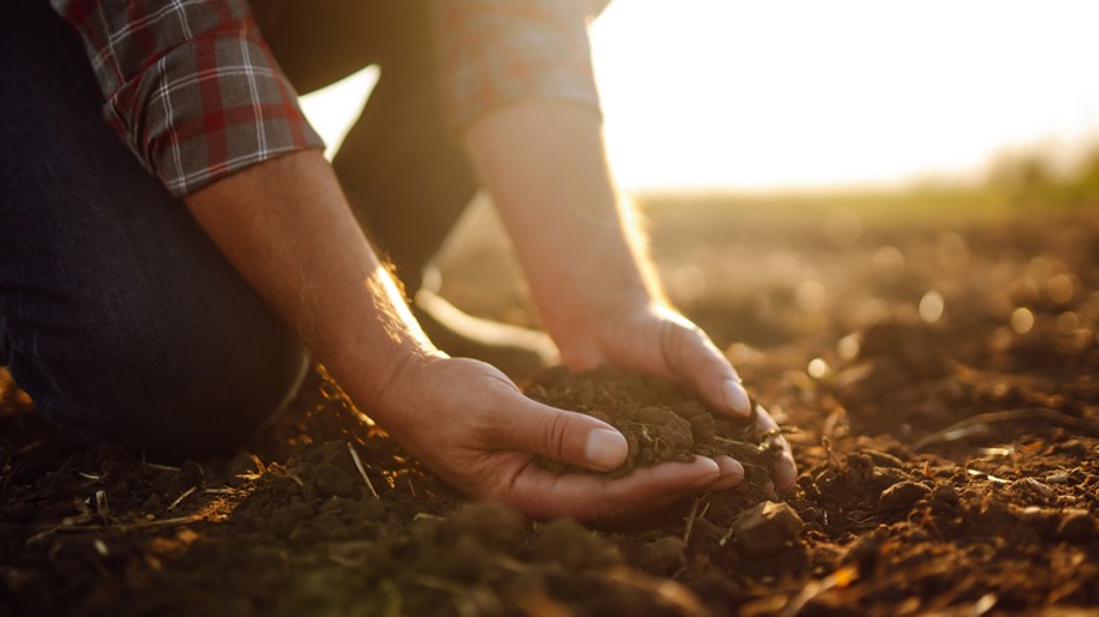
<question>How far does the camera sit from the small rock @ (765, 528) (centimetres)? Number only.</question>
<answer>48.1</answer>
